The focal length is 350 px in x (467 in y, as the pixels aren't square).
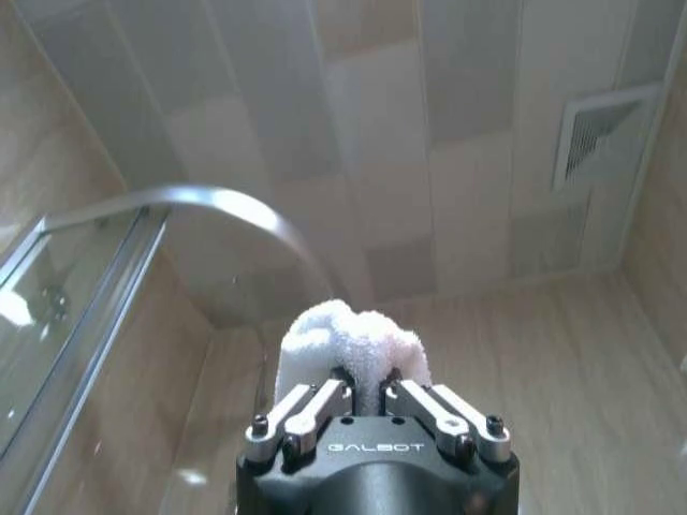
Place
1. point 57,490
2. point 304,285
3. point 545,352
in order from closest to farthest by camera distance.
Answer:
point 57,490, point 545,352, point 304,285

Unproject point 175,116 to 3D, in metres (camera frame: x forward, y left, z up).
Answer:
(1.238, 0.599, 0.382)

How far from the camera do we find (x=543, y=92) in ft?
3.783

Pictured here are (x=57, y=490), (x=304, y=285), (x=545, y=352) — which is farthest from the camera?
(x=304, y=285)

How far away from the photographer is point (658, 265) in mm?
1281

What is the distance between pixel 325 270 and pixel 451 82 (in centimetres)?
61.8

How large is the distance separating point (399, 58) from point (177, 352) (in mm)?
1338

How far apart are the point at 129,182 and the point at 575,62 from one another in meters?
1.620

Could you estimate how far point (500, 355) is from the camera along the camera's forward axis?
1430 mm

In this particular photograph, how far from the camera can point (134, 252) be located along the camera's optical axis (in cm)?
88.9

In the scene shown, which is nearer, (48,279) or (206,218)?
(48,279)

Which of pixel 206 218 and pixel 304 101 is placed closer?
pixel 304 101

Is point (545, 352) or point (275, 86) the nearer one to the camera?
point (275, 86)

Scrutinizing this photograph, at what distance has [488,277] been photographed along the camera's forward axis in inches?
62.45

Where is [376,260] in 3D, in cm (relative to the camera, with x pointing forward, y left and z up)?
(155.1, -13.7, 0.2)

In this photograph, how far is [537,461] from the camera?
1191 mm

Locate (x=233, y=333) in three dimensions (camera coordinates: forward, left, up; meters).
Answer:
(1.848, 0.589, -0.287)

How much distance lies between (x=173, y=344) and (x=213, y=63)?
37.98 inches

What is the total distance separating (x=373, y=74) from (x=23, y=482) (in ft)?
3.652

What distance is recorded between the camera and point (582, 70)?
111.4cm

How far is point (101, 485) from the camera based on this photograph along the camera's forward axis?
3.875ft

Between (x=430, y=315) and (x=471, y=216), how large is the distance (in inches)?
15.71

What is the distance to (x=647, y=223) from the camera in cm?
131.3
